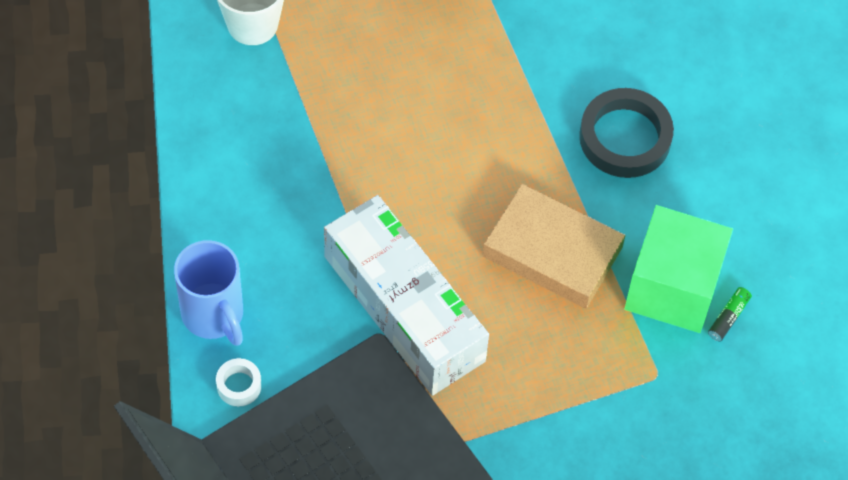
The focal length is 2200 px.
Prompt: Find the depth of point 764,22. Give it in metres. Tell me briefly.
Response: Looks like 2.60 m.

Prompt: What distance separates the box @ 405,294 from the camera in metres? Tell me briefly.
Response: 2.34 m.

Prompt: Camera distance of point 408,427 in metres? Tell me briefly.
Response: About 2.33 m.

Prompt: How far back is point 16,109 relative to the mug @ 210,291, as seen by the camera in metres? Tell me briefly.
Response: That's about 1.14 m.

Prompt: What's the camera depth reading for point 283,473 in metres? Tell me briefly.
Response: The depth is 2.30 m.

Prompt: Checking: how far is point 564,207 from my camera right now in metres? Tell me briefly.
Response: 2.44 m.

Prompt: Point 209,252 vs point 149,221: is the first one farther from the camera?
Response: No.

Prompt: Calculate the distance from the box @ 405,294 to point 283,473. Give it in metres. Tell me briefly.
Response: ~0.23 m

